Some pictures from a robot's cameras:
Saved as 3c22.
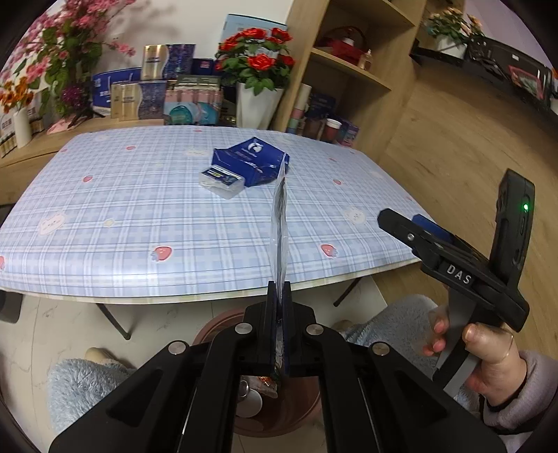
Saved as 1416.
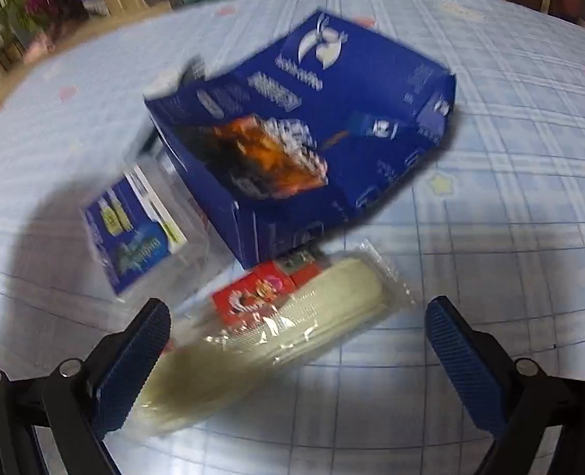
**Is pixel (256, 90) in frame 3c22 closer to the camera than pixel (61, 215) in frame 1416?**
Nope

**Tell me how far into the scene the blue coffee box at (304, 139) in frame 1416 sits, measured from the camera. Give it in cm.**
16 cm

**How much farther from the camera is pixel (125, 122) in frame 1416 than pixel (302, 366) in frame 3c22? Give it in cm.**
16 cm

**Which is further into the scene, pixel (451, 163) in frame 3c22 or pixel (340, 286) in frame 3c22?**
Pixel (340, 286) in frame 3c22

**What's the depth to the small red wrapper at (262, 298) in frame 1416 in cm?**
13 cm

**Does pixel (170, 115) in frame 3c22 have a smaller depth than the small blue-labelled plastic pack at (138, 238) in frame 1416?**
Nope

